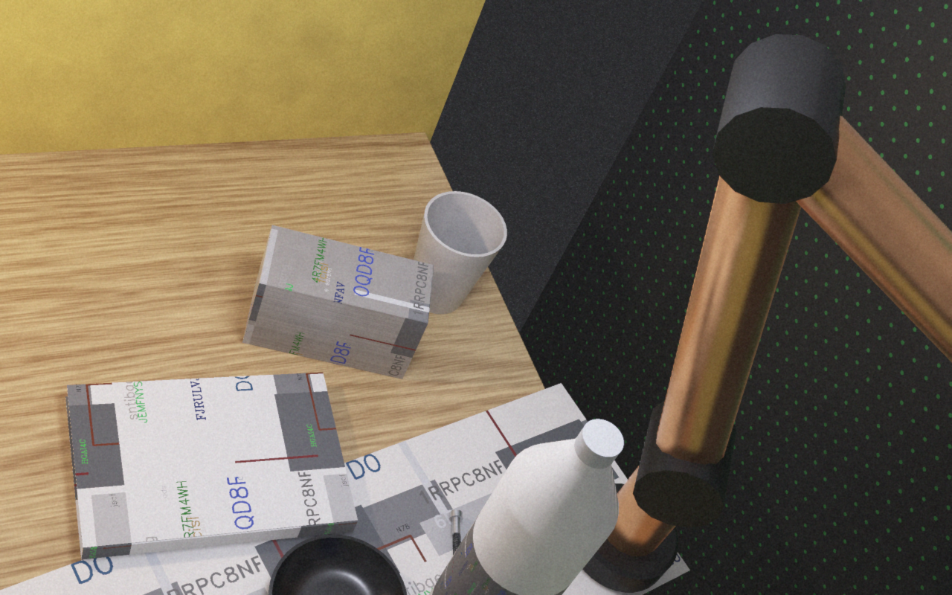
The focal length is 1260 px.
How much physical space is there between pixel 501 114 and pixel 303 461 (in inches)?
57.61

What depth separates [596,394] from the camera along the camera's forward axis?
5.872ft

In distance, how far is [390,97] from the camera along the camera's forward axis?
1.39 m

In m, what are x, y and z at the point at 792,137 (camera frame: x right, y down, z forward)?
(0.193, -0.097, 0.769)

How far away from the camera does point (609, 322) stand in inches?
68.53

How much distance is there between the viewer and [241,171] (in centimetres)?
133.6

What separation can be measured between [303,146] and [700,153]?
48.1 centimetres

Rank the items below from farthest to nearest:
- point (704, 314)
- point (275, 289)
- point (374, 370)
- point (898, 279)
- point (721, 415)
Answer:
point (374, 370), point (275, 289), point (721, 415), point (704, 314), point (898, 279)

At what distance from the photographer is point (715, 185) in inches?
59.20

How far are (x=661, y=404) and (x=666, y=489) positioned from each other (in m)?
0.08

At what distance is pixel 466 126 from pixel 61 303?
134.9 cm

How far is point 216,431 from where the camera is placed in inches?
43.58

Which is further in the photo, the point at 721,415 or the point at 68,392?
the point at 68,392

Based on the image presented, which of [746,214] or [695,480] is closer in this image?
[746,214]

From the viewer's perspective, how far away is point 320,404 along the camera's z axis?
1.16 m

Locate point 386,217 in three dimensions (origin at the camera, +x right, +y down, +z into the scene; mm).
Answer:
(-97, -86, 1359)

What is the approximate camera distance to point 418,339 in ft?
3.87
